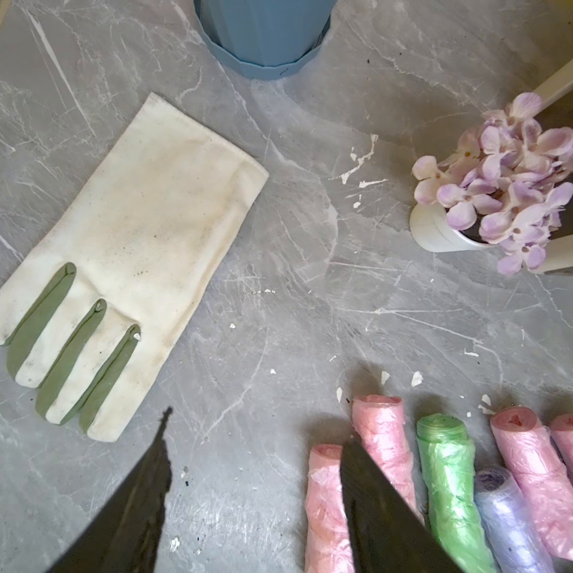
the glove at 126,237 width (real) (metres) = 0.13
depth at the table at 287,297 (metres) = 0.28
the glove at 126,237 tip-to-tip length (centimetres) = 25
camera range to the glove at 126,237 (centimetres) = 27
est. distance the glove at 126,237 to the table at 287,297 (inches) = 6
